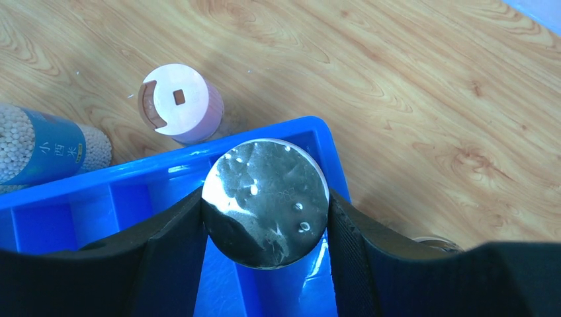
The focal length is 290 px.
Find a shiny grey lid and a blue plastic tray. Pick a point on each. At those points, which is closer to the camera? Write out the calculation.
Shiny grey lid: at (265, 191), depth ≈ 11.9 cm
Blue plastic tray: at (59, 214), depth ≈ 26.3 cm
Depths: 11.9 < 26.3
Answer: shiny grey lid
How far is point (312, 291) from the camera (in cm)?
26.6
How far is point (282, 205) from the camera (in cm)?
11.8
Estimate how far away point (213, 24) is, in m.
0.294
